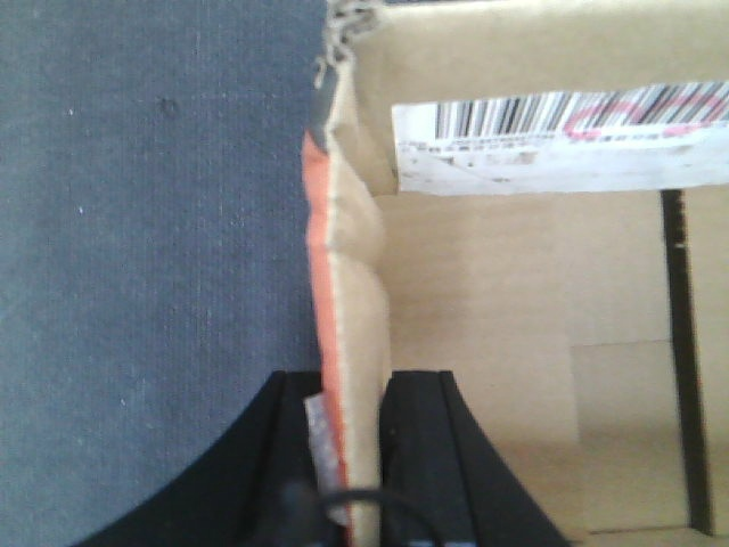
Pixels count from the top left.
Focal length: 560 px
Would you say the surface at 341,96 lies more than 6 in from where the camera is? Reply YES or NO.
NO.
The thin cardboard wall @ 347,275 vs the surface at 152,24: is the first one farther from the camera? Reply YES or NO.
NO.
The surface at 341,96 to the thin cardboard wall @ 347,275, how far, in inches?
1.2 in.
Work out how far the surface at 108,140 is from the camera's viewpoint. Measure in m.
0.256 m.
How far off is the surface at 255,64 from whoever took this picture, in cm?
25.4 cm.
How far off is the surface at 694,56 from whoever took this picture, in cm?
10.1 cm.
